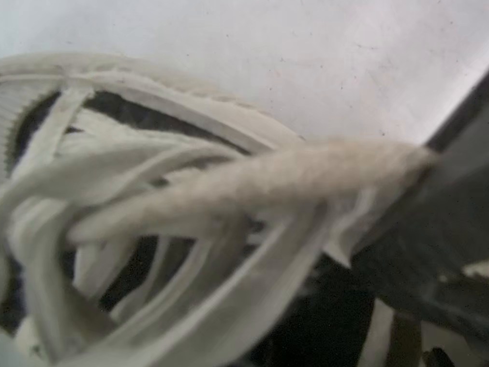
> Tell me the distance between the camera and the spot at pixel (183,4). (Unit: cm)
14.0cm.
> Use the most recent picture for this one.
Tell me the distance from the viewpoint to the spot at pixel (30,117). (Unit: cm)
10.7cm.
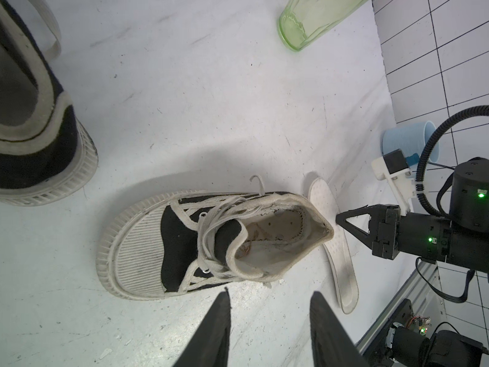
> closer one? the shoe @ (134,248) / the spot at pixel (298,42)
The shoe @ (134,248).
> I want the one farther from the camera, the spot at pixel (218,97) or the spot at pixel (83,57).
The spot at pixel (218,97).
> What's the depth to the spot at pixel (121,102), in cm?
22.1cm.
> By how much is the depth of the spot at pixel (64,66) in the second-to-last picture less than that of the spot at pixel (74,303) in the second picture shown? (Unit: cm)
9.5cm.
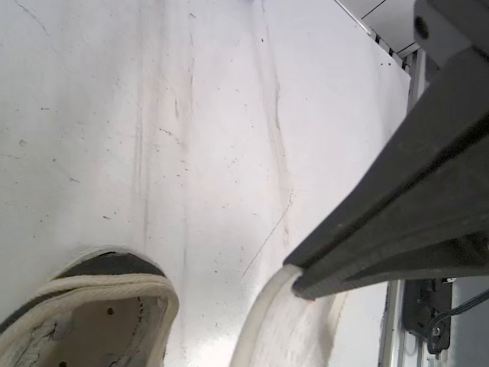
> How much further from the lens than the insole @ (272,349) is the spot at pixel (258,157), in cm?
22.4cm.
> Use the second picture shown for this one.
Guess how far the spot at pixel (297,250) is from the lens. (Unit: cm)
23.8cm.
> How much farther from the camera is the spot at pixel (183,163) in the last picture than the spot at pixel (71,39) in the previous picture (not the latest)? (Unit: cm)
8.9cm.
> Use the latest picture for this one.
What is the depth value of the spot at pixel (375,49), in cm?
51.2cm.
